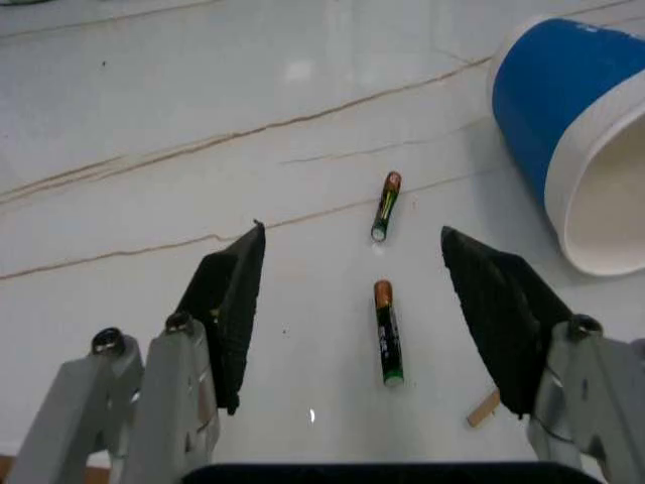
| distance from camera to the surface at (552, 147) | 16.2 centimetres |
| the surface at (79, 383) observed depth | 7.1 centimetres |
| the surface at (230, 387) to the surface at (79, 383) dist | 3.5 centimetres |
